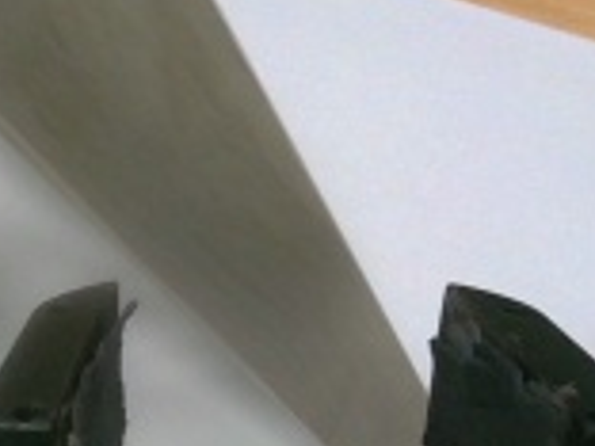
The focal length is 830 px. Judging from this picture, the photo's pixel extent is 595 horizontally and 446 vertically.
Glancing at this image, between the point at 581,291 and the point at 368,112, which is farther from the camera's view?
the point at 368,112

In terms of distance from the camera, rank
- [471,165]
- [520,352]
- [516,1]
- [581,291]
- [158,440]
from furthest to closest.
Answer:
[516,1], [471,165], [581,291], [158,440], [520,352]

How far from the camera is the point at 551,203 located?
0.264 meters

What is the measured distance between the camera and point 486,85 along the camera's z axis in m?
0.314

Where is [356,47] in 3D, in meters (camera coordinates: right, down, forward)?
(0.022, -0.067, 0.338)

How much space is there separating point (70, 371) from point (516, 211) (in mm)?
206

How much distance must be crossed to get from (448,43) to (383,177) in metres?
0.084

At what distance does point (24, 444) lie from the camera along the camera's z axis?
66 mm

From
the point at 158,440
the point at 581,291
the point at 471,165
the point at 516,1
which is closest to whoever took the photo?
the point at 158,440

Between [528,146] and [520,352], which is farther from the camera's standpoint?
[528,146]

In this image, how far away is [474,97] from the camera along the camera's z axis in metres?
0.309

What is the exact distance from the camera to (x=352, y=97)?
0.313m

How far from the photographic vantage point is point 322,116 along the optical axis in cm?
30.4

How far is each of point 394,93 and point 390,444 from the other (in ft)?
0.578

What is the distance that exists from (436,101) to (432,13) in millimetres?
63

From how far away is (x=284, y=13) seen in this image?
0.362m

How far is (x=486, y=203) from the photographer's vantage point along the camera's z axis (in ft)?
0.872

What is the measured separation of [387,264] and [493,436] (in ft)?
0.522

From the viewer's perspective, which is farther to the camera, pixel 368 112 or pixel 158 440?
pixel 368 112

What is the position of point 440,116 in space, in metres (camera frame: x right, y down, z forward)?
(0.048, -0.036, 0.301)

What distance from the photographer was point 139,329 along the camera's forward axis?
23.1 cm

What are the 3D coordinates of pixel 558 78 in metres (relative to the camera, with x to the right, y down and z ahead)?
(0.091, -0.050, 0.315)

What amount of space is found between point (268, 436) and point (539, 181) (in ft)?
0.413
